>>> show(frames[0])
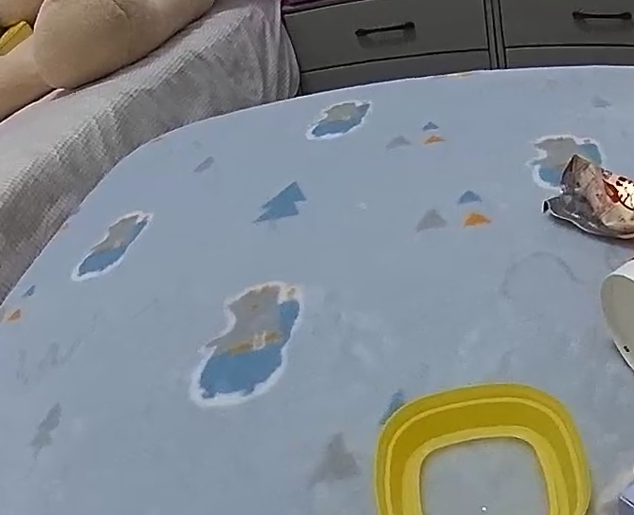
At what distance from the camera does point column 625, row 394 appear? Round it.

20 centimetres

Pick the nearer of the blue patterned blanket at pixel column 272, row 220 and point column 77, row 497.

point column 77, row 497

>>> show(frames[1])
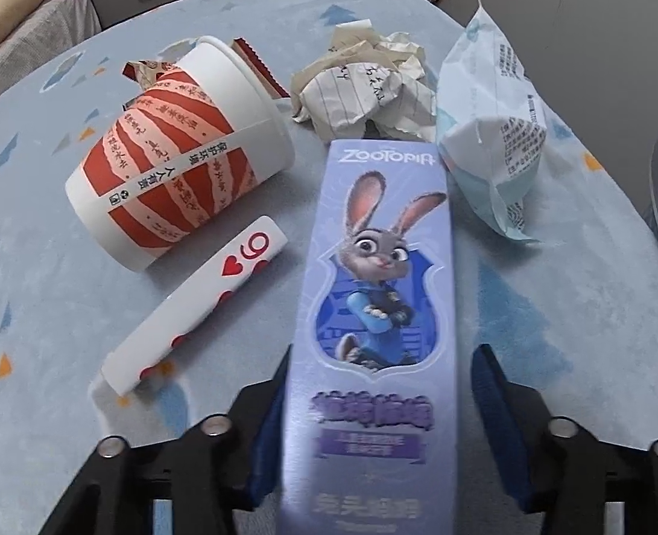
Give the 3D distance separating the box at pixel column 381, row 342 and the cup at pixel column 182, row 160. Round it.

9 centimetres

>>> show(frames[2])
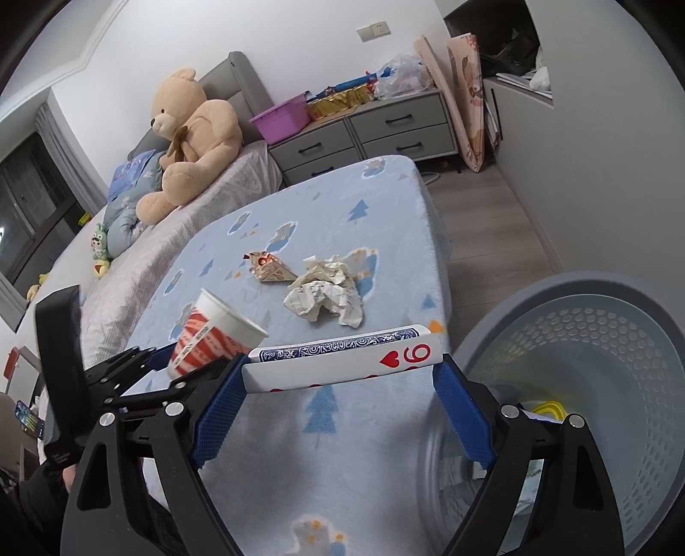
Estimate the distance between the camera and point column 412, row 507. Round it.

13 centimetres

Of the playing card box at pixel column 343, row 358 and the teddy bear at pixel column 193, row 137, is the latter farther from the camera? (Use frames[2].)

yes

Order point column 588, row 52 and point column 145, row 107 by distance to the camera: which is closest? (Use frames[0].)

point column 145, row 107

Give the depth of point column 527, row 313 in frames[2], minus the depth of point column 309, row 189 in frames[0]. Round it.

-25 centimetres

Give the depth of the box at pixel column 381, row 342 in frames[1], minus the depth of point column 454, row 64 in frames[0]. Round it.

-116 centimetres

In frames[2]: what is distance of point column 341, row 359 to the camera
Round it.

10 centimetres

